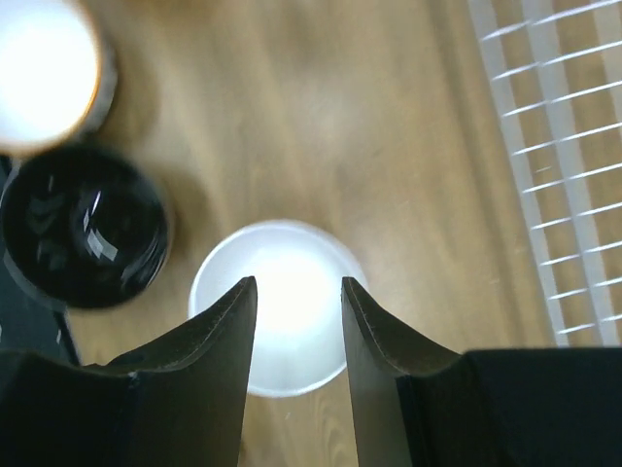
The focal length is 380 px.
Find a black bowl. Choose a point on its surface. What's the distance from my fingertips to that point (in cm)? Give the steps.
Where the fingertips would meet: at (298, 286), depth ≈ 14.9 cm
Black bowl: at (85, 228), depth ≈ 29.4 cm
Forward = object depth - fingertip depth = 29.4 - 14.9 = 14.5 cm
Right of the fingertips ≈ -17.1 cm
Down from the fingertips ≈ -2.5 cm
Straight-line distance = sqrt(forward^2 + right^2 + down^2) = sqrt(14.5^2 + (-17.1)^2 + (-2.5)^2) = 22.6 cm
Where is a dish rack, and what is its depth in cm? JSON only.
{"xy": [551, 53], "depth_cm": 29.5}
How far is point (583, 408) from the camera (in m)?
0.031
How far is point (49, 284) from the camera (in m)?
0.260
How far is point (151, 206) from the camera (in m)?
0.289
